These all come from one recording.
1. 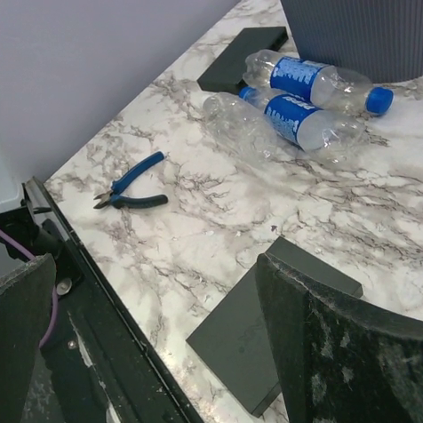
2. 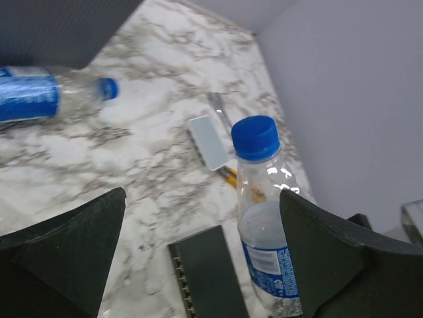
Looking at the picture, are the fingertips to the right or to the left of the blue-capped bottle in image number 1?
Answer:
Left.
